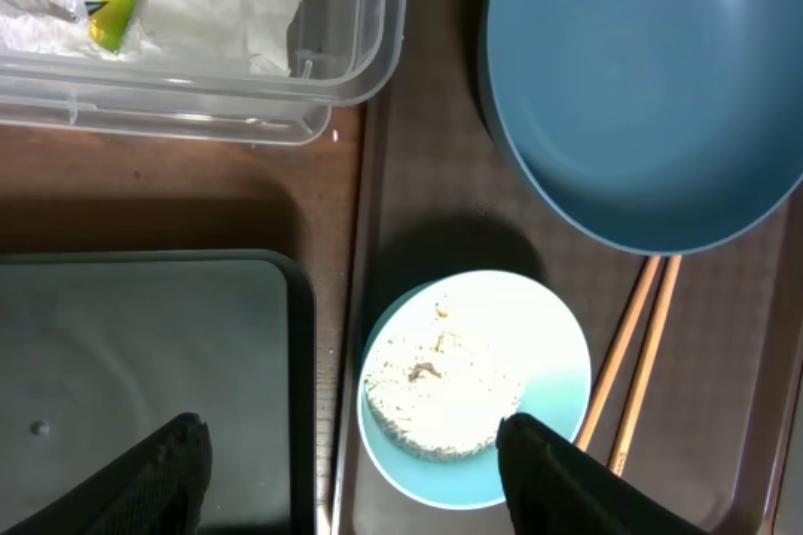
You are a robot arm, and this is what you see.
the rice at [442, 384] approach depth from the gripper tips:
0.138 m
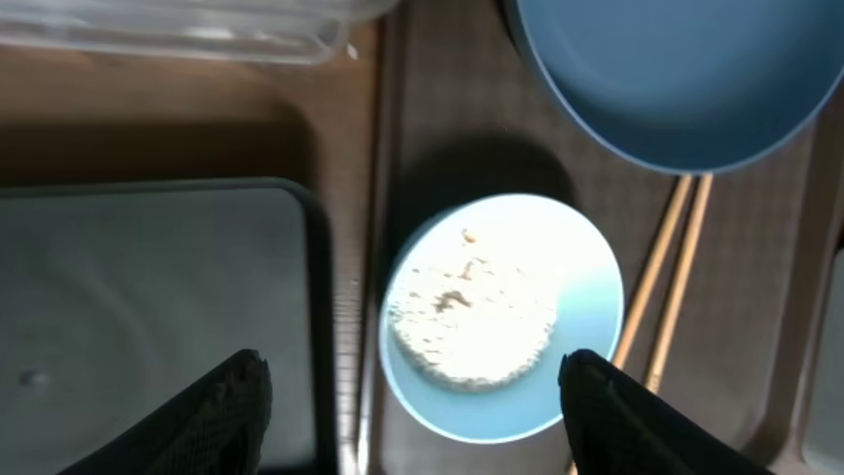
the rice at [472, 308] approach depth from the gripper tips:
0.137 m
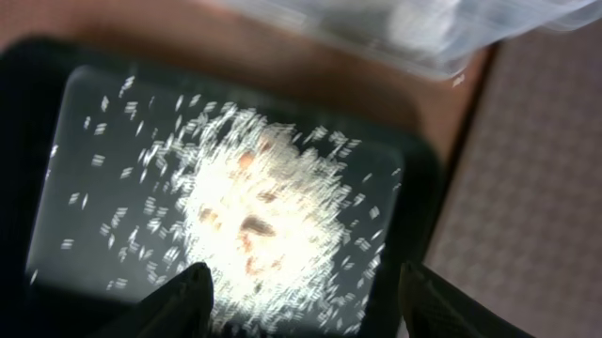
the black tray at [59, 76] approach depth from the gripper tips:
0.140 m
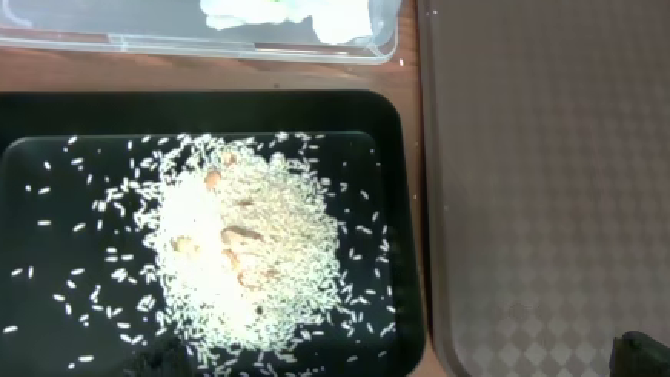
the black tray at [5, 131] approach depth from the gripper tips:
0.229 m
